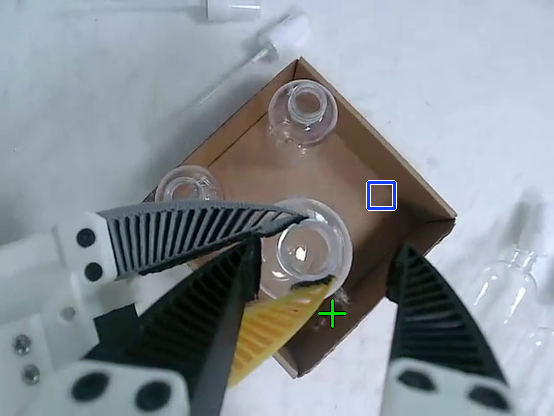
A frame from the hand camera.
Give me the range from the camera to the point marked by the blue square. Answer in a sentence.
The point marked by the blue square sits about 320 millimetres away.
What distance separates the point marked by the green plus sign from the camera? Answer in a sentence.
It's 302 millimetres away.
